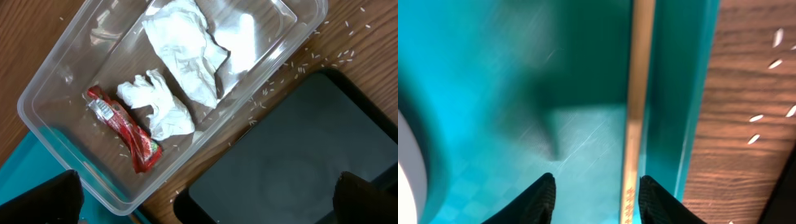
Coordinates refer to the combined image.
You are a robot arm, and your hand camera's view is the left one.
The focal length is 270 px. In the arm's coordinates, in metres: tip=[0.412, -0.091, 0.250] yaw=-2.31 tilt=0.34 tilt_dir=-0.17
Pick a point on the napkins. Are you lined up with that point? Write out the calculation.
Napkins: at (184, 49)
Spot straight below the gripper: (240, 100)
Error right in the picture ≈ -0.073 m
Error up in the picture ≈ 0.049 m
Picture right, in the arm's axes = (cos(yaw), sin(yaw)) = (cos(-2.31), sin(-2.31)) = (-0.674, -0.739)
Picture up, in the arm's axes = (-sin(yaw), cos(yaw)) = (0.739, -0.674)
Move = error right × picture right + error up × picture up = -0.073 × (-0.674, -0.739) + 0.049 × (0.739, -0.674) = (0.085, 0.021) m
Goal = tip + move = (0.412, -0.091) + (0.085, 0.021) = (0.497, -0.070) m
Length of the move = √(0.085² + 0.021²) = 0.088 m
Lined up (within 0.02 m)? 0.088 ≥ 0.02, so no
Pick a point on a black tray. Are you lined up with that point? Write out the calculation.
Black tray: at (306, 163)
Spot straight below the gripper: (240, 100)
Error right in the picture ≈ 0.081 m
Error up in the picture ≈ -0.094 m
Picture right, in the arm's axes = (cos(yaw), sin(yaw)) = (cos(-2.31), sin(-2.31)) = (-0.674, -0.739)
Picture up, in the arm's axes = (-sin(yaw), cos(yaw)) = (0.739, -0.674)
Move = error right × picture right + error up × picture up = 0.081 × (-0.674, -0.739) + (-0.094) × (0.739, -0.674) = (-0.124, 0.003) m
Goal = tip + move = (0.412, -0.091) + (-0.124, 0.003) = (0.288, -0.088) m
Length of the move = √((-0.124)² + 0.003²) = 0.124 m
Lined up (within 0.02 m)? 0.124 ≥ 0.02, so no
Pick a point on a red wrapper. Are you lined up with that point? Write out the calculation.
Red wrapper: at (124, 127)
Spot straight below the gripper: (240, 100)
Error right in the picture ≈ -0.162 m
Error up in the picture ≈ -0.057 m
Picture right, in the arm's axes = (cos(yaw), sin(yaw)) = (cos(-2.31), sin(-2.31)) = (-0.674, -0.739)
Picture up, in the arm's axes = (-sin(yaw), cos(yaw)) = (0.739, -0.674)
Move = error right × picture right + error up × picture up = -0.162 × (-0.674, -0.739) + (-0.057) × (0.739, -0.674) = (0.067, 0.158) m
Goal = tip + move = (0.412, -0.091) + (0.067, 0.158) = (0.479, 0.067) m
Length of the move = √(0.067² + 0.158²) = 0.172 m
Lined up (within 0.02 m)? 0.172 ≥ 0.02, so no
